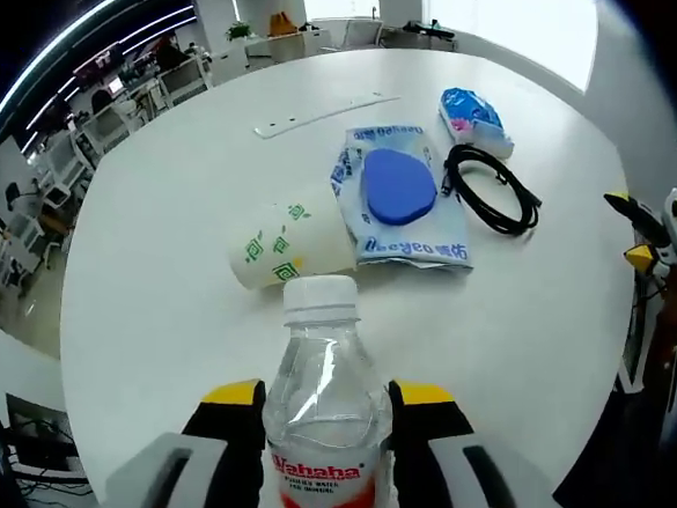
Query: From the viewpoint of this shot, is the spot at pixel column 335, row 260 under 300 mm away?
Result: yes
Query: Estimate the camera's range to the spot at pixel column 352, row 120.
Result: 359 mm
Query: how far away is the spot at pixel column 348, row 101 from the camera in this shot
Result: 411 mm
